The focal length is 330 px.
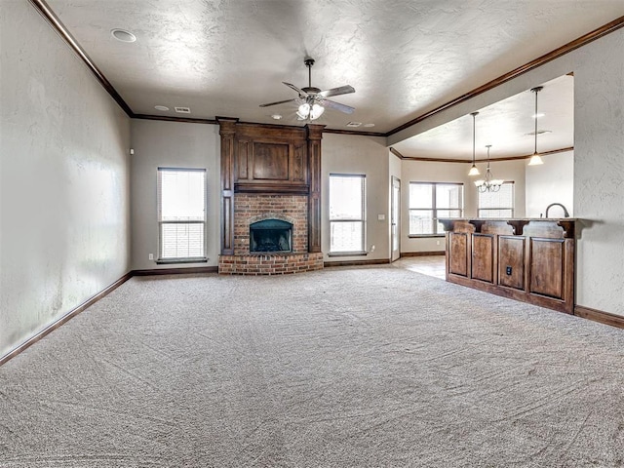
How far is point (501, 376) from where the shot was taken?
2230mm

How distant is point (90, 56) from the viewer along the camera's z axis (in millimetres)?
3945

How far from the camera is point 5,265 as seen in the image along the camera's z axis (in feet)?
8.19

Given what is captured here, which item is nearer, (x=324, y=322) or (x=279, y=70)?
(x=324, y=322)

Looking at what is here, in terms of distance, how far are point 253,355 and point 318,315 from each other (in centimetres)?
122

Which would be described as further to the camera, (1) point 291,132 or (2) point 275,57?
(1) point 291,132

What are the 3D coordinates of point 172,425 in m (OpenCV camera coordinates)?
(-0.72, 0.98, 1.70)

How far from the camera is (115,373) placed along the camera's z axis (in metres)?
2.29

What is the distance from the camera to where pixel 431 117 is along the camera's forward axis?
20.6ft

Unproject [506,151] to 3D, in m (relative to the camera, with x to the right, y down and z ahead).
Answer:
(5.12, -2.17, 8.72)

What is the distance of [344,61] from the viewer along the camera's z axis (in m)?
4.15

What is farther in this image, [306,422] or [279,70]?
[279,70]

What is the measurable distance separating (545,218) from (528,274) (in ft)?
2.47

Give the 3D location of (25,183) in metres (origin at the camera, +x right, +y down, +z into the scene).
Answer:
(-2.39, -0.42, 2.77)

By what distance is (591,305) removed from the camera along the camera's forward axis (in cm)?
355

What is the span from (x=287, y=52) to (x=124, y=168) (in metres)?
3.65

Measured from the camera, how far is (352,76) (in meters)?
4.59

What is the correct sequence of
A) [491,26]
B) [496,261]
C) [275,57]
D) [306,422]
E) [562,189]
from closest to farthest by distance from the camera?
[306,422]
[491,26]
[275,57]
[496,261]
[562,189]

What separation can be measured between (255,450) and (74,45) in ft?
14.4

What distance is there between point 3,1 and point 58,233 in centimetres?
195

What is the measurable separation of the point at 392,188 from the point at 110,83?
19.7 feet

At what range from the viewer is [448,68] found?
4.35m

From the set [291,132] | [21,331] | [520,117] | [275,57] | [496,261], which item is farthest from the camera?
[291,132]
